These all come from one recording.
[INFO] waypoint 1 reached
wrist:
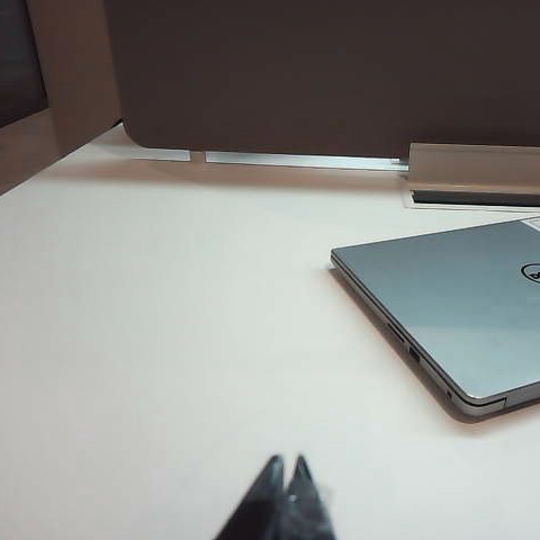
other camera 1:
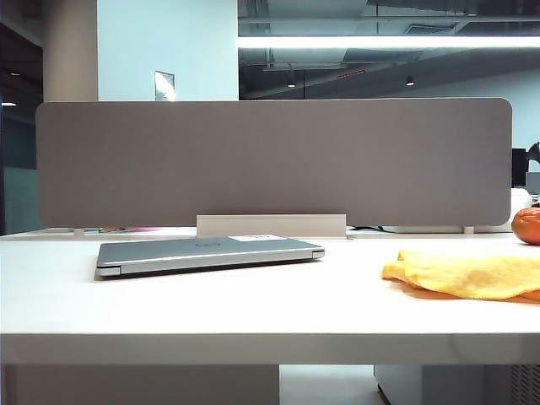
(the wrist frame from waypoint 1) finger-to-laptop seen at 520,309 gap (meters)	0.35
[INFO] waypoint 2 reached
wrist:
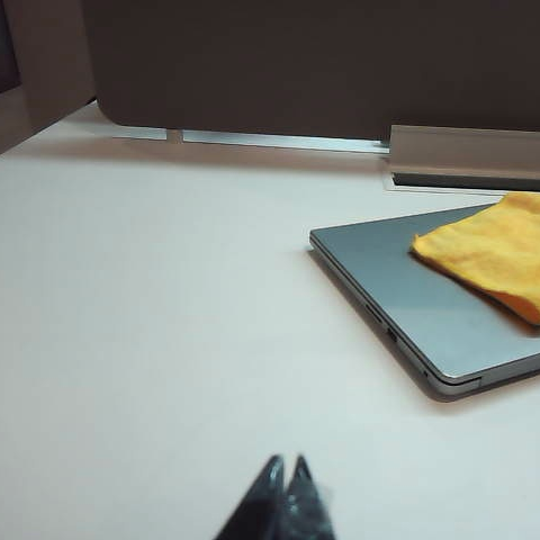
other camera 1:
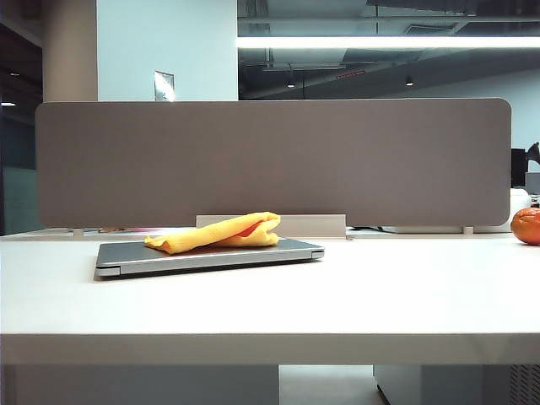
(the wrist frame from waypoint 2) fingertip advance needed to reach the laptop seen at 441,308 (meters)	0.26
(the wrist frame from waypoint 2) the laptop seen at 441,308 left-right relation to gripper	right
